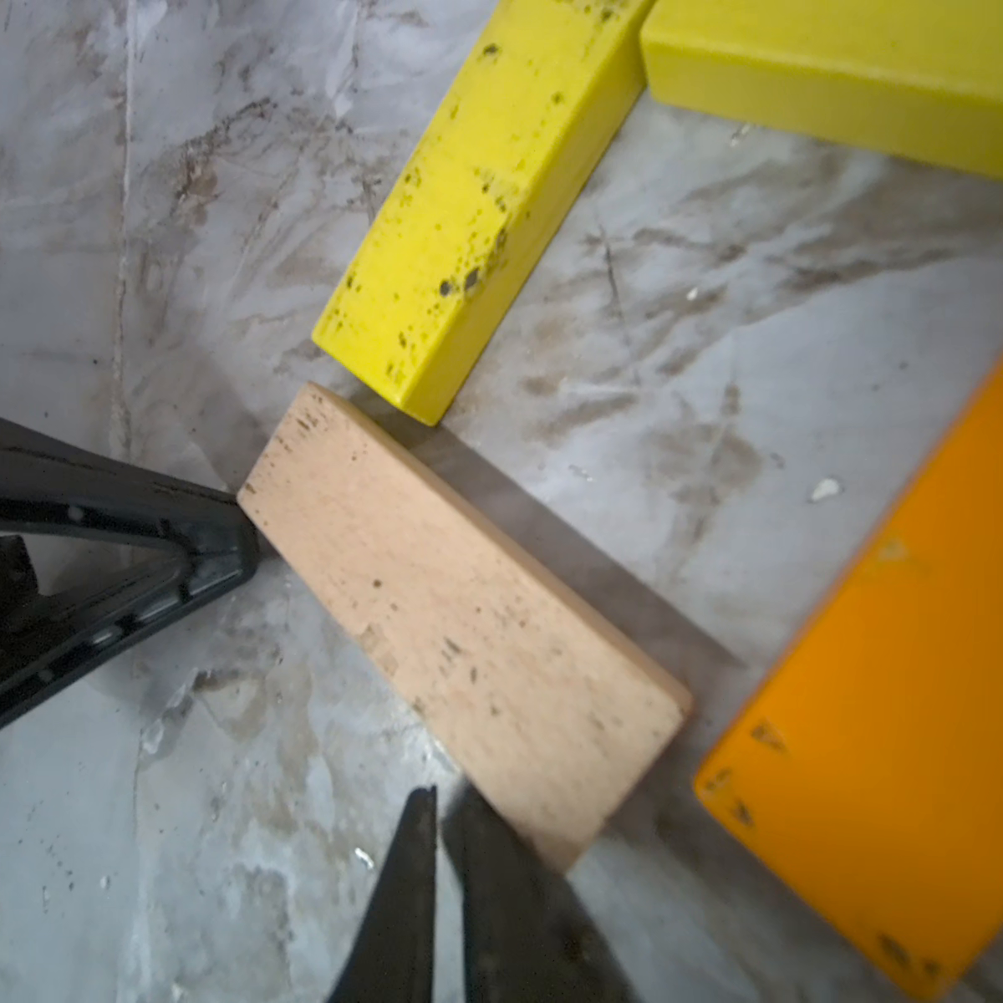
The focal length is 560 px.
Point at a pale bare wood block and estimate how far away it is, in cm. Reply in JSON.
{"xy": [550, 708], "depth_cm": 8.1}
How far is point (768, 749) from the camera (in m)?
0.068
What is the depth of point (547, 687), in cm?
8.1
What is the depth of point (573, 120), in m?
0.096
